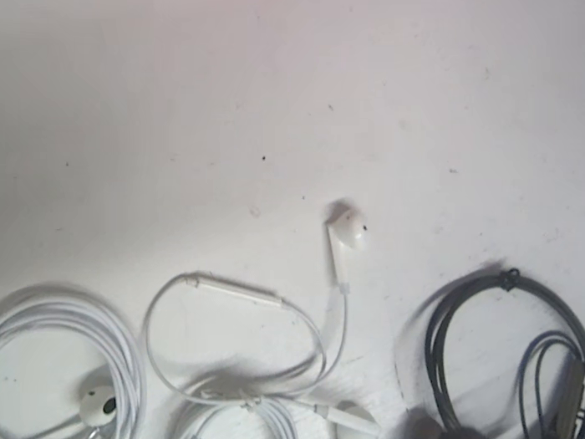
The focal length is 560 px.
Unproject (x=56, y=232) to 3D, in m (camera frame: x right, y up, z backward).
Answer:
(-0.090, -0.005, -0.203)

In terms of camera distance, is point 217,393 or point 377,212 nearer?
point 217,393

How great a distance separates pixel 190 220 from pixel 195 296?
0.091ft

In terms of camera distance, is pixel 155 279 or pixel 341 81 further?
pixel 341 81

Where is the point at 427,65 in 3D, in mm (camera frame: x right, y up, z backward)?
(59, 67, -268)

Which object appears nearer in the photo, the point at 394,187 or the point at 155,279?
the point at 155,279

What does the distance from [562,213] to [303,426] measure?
151 mm

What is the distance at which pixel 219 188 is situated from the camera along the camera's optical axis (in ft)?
0.749

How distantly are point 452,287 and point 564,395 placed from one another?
0.212ft

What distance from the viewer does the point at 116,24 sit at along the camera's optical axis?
213mm

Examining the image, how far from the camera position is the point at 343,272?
0.804 feet

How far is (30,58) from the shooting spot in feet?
0.653

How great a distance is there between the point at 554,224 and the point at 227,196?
15.4 cm

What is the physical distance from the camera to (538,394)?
10.83 inches

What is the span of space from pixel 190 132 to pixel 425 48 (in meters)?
0.117

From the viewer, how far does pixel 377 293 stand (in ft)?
0.834

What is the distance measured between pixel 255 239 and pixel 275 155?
3.4cm

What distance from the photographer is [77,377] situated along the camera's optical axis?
0.673ft

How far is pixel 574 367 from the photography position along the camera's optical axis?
11.32 inches

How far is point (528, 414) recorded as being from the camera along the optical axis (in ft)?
0.919

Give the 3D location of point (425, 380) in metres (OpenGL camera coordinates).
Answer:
(0.051, -0.060, -0.261)
